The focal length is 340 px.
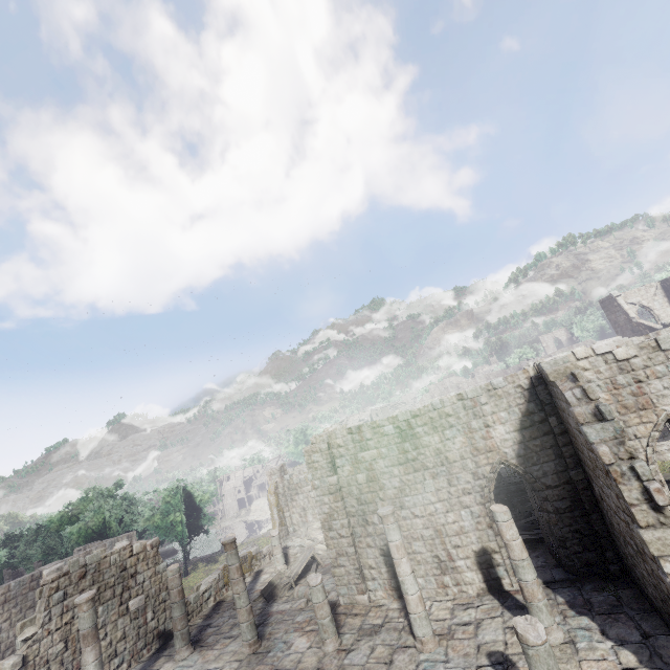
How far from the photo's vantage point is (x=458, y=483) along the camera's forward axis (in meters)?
13.1

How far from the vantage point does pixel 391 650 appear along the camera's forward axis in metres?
10.5

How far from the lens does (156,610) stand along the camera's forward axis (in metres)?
15.8

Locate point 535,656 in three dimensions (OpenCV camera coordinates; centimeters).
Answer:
(376, 604, 629)

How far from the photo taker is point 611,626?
8.85 meters

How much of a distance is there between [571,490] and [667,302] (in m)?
29.2

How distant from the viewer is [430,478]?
1352 cm

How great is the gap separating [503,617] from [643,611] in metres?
3.65

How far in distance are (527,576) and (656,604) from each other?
9.32 ft

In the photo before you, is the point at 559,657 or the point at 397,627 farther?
the point at 397,627

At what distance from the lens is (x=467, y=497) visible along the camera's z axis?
12.9m

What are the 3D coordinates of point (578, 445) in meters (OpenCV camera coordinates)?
(7.41, 3.36, 10.20)

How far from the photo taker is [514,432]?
1251cm

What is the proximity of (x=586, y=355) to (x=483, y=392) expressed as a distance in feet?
12.1

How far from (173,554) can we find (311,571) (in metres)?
55.9

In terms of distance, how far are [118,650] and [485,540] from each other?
15.7m

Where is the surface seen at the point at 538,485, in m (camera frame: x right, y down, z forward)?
(7.23, 5.34, 11.90)

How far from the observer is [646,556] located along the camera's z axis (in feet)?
24.4

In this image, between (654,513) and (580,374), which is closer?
(654,513)

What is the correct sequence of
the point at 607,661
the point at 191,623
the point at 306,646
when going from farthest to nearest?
the point at 191,623, the point at 306,646, the point at 607,661

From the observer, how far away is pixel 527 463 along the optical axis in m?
12.2

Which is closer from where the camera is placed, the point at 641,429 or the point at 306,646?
the point at 641,429

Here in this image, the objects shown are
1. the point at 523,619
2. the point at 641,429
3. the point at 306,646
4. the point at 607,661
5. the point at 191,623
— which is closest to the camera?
the point at 523,619
